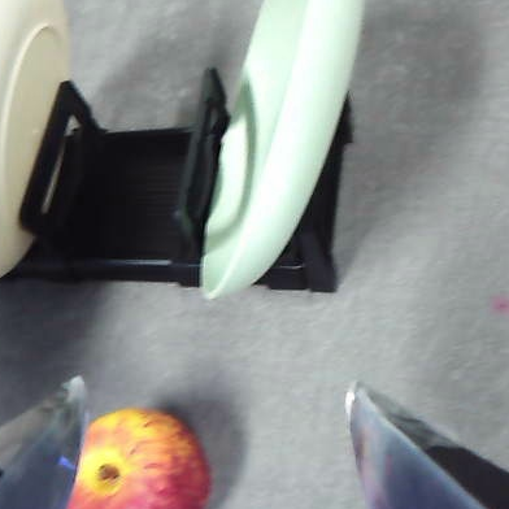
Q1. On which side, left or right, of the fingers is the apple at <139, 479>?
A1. left

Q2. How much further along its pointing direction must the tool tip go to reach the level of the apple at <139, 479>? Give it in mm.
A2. 117 mm

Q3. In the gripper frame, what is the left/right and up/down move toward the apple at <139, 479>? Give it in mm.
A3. left by 38 mm and down by 110 mm

